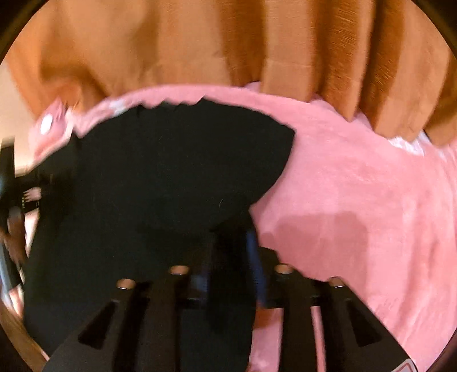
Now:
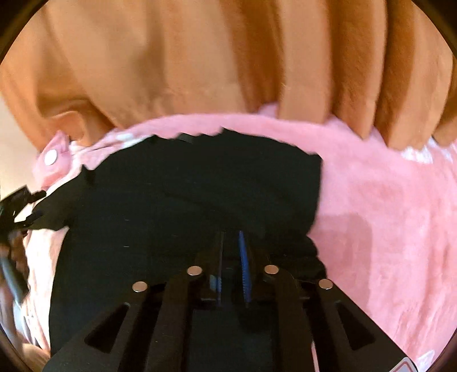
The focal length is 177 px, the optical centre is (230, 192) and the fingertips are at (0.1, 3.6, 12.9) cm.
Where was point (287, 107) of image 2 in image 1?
[270, 81]
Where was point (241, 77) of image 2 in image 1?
[227, 52]
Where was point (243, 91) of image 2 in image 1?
[229, 65]
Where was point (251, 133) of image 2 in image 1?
[229, 103]
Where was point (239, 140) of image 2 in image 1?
[218, 110]
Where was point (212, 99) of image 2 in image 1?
[199, 72]
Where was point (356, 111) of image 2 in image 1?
[340, 92]
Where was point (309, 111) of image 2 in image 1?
[292, 87]
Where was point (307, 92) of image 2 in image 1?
[291, 69]
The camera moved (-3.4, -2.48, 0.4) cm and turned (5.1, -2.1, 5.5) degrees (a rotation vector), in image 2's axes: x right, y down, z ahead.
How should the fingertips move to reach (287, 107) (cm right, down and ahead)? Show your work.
Match in image 1: (270, 81)
Lens distortion: too large to triangulate
Estimated depth ≈ 24.4 cm
Right of the camera ≈ 9.0 cm
Down from the camera ≈ -13.3 cm
From the fingertips = (right, down, depth) - fingertips = (9.0, -13.3, 24.4) - (0.1, 3.6, 12.9) = (8.9, -16.9, 11.5) cm
Would the fingertips close on that exact spot? no
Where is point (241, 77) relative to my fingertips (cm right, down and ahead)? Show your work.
Match in image 1: (227, 52)
Lens distortion: too large to triangulate
Estimated depth ≈ 24.6 cm
Right of the camera ≈ 1.8 cm
Down from the camera ≈ -18.7 cm
From the fingertips = (right, down, depth) - fingertips = (1.8, -18.7, 24.6) - (0.1, 3.6, 12.9) = (1.7, -22.3, 11.7) cm
Would the fingertips close on that exact spot? no
